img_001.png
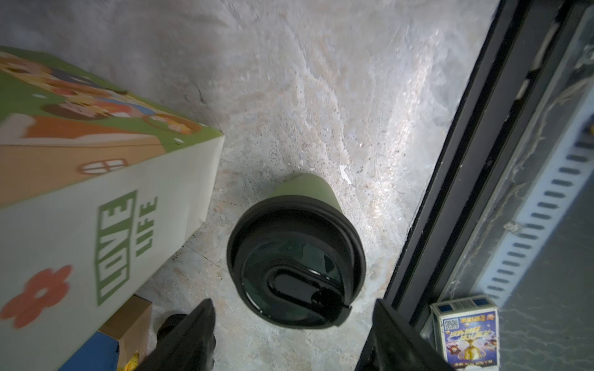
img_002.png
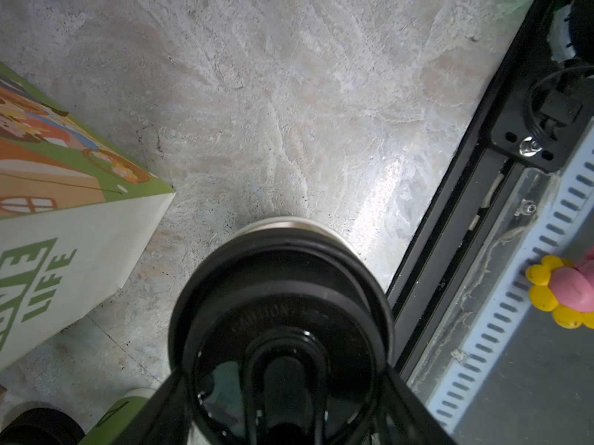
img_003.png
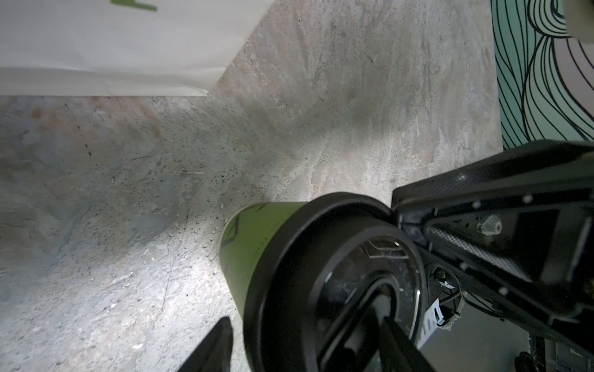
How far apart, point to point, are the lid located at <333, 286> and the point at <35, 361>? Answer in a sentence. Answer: The estimated distance from the point at <35, 361> to the lid located at <333, 286> is 0.175 m.
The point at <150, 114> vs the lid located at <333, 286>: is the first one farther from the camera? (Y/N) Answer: Y
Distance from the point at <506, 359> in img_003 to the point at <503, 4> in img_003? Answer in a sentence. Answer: The distance from the point at <503, 4> in img_003 to the point at <506, 359> in img_003 is 0.646 m.
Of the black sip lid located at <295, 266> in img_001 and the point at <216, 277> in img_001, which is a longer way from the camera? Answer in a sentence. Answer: Of the black sip lid located at <295, 266> in img_001 and the point at <216, 277> in img_001, the one sitting further away is the point at <216, 277> in img_001.
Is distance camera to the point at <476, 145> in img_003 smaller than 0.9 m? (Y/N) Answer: Y
